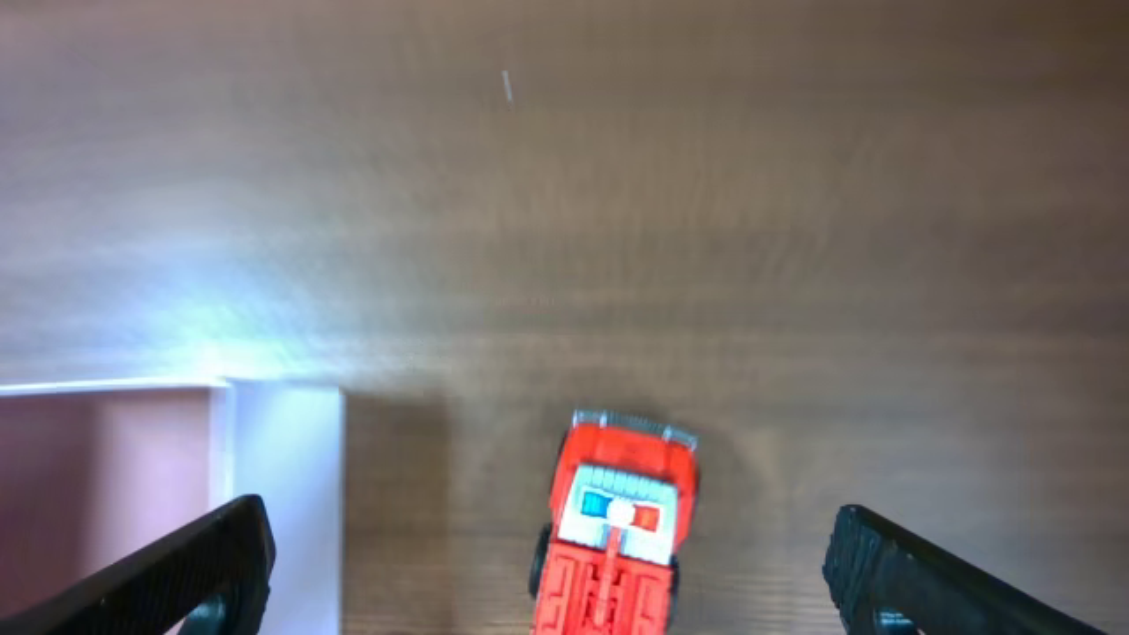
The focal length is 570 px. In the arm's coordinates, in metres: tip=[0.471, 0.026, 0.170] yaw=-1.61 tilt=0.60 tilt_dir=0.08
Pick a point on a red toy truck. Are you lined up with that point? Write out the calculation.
Red toy truck: pixel (625, 478)
Going straight down, the gripper lands at: (587, 461)
Offset right in the image ≈ 0.014 m
Offset up in the image ≈ -0.006 m
Image right, in the arm's axes = (cos(yaw), sin(yaw)) = (cos(-1.61), sin(-1.61)) = (-0.039, -0.999)
Image up, in the arm's axes = (-sin(yaw), cos(yaw)) = (0.999, -0.039)
Move = offset right × image right + offset up × image up = 0.014 × (-0.039, -0.999) + (-0.006) × (0.999, -0.039) = (-0.007, -0.014) m
New position = tip + move = (0.471, 0.026) + (-0.007, -0.014) = (0.464, 0.012) m
Distance to move = √((-0.007)² + (-0.014)²) = 0.016 m
Lined up (within 0.02 m)? 0.016 < 0.02, so yes
